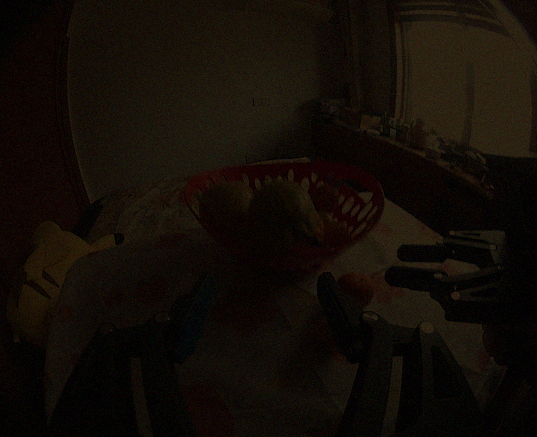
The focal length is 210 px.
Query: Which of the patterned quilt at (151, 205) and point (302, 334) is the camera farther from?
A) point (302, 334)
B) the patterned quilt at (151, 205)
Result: B
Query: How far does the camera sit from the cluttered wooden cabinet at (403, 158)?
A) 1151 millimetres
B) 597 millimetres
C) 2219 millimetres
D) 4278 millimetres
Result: A
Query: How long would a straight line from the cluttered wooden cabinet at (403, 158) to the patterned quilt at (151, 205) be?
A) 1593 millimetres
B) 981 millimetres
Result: A
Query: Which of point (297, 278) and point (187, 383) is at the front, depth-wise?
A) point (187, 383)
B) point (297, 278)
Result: A
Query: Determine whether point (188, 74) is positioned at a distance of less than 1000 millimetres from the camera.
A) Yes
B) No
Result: B
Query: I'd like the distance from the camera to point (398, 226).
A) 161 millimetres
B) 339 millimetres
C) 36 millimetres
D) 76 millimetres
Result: B
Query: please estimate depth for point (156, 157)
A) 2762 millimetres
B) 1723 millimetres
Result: B
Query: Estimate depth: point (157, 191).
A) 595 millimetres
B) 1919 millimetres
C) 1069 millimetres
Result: C
